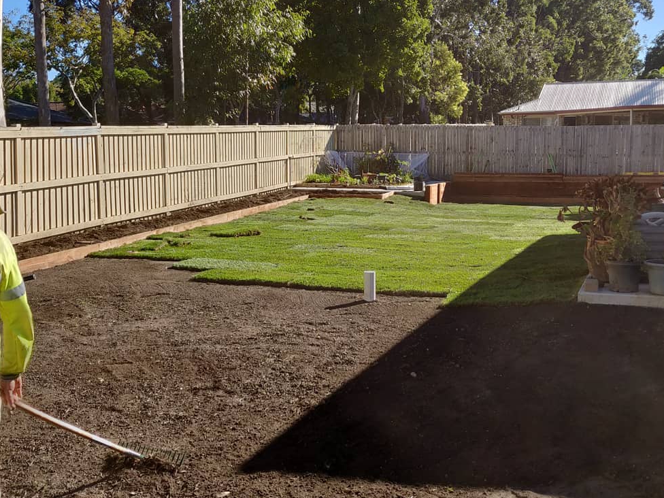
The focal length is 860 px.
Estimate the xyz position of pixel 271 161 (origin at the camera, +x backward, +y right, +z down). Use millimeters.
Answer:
(-22503, -1574, -2284)

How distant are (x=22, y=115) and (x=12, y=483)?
4579 cm

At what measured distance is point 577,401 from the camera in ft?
19.4

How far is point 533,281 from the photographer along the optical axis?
993 cm

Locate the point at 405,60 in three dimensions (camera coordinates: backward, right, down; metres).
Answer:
(-37.55, 3.20, -8.19)

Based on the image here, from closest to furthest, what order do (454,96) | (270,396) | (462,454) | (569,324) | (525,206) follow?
1. (462,454)
2. (270,396)
3. (569,324)
4. (525,206)
5. (454,96)

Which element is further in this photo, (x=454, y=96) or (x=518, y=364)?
(x=454, y=96)

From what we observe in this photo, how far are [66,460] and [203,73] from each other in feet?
77.4

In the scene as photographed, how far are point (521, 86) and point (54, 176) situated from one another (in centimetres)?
5894

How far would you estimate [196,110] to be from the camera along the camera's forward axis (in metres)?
26.9

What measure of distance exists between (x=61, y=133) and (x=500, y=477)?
399 inches

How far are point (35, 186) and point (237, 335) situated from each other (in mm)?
5859

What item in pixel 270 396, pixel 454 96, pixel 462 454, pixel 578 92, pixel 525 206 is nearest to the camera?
pixel 462 454

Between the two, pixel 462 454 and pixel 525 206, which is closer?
pixel 462 454

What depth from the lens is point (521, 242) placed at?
45.7 ft

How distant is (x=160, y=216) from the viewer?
1652 cm

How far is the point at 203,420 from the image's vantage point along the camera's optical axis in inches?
224

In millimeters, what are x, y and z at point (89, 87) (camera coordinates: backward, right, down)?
(-42083, -11931, -7949)

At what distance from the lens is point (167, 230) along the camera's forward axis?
15022 mm

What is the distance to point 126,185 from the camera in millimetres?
15043

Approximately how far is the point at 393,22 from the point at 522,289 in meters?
28.3

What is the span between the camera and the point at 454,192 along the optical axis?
2499cm
